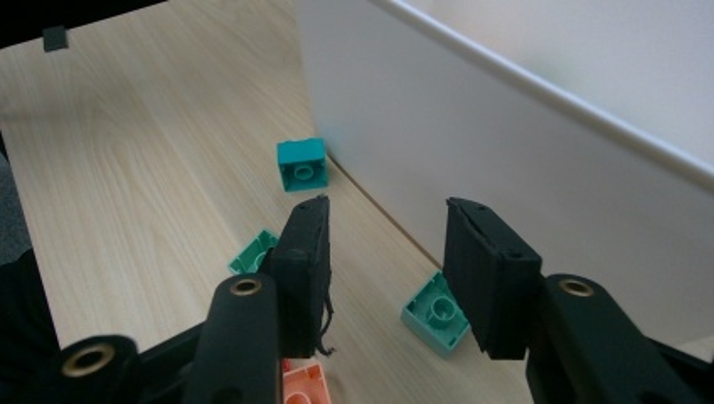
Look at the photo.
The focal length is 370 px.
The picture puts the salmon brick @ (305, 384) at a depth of 17.6 cm.
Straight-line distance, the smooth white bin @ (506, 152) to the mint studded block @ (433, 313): 10.0 cm.
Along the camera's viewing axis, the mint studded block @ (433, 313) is 19.1 cm out.
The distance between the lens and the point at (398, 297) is 21.9 cm.
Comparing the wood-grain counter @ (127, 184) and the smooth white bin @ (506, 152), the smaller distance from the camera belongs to the smooth white bin.
